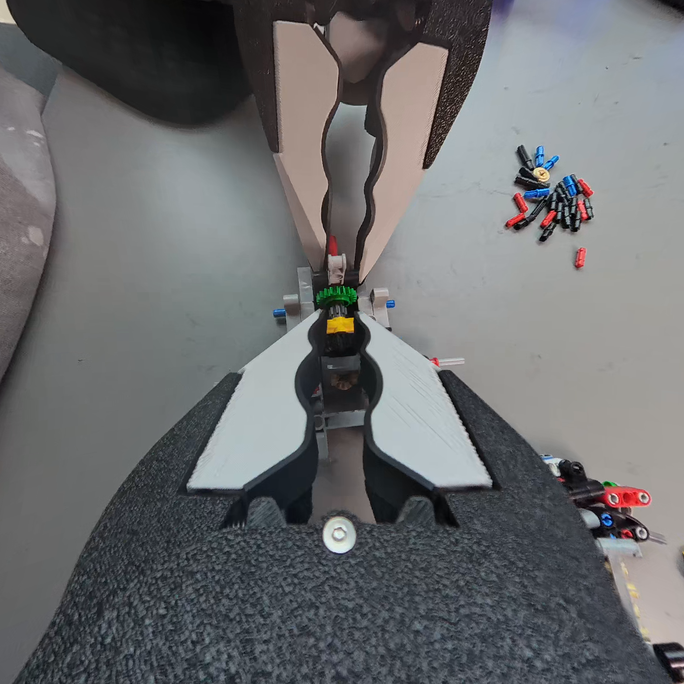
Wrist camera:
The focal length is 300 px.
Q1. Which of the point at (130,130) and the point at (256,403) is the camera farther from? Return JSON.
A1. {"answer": "point at (130,130)"}

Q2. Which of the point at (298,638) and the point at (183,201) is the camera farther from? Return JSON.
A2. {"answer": "point at (183,201)"}

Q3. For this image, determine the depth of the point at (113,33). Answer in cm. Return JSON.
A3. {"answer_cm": 19.9}

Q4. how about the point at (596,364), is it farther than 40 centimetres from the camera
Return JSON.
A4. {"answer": false}

